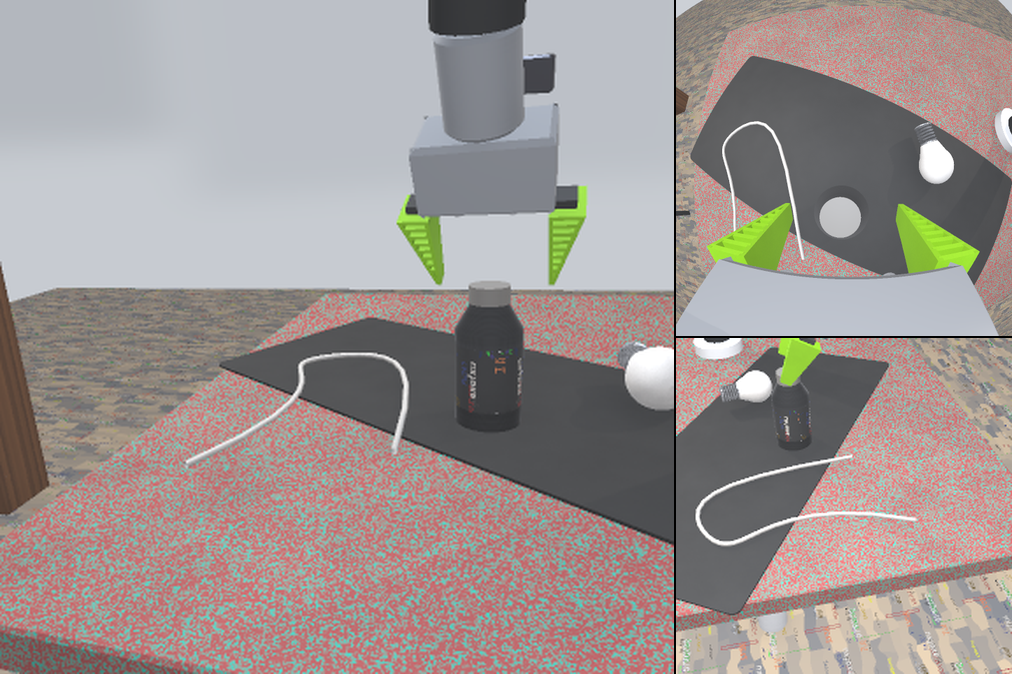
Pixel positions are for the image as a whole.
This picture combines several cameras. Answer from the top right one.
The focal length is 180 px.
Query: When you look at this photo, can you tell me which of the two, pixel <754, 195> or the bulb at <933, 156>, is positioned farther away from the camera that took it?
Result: pixel <754, 195>
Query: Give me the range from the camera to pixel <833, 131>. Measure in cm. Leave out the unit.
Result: 24.4
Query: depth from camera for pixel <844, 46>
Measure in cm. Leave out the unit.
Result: 27.1
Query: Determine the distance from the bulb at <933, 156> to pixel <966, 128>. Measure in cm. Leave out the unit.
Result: 12.6
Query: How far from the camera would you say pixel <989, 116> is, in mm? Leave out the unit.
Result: 249
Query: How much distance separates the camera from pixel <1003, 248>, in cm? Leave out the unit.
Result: 21.2
